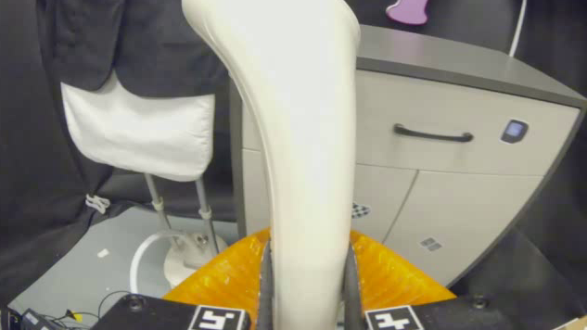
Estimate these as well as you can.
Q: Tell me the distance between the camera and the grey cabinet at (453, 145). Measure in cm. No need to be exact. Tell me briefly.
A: Close to 38 cm.
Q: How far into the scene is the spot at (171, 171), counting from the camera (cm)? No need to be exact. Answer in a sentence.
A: The depth is 53 cm.
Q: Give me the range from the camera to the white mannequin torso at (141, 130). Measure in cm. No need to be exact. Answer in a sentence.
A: I'd estimate 47 cm.
